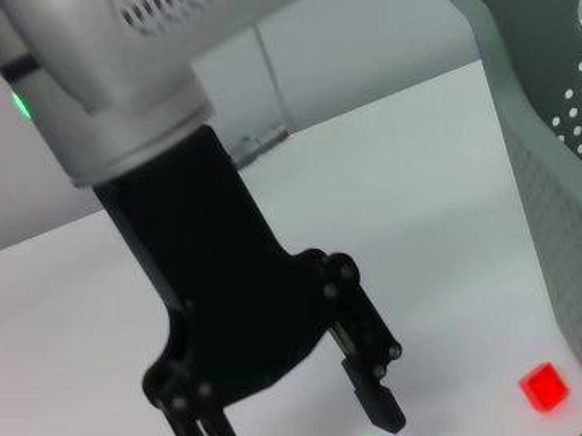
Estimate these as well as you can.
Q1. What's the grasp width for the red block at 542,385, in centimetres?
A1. 1.9 cm

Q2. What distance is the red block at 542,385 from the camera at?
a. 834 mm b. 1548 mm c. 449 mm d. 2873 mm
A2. c.

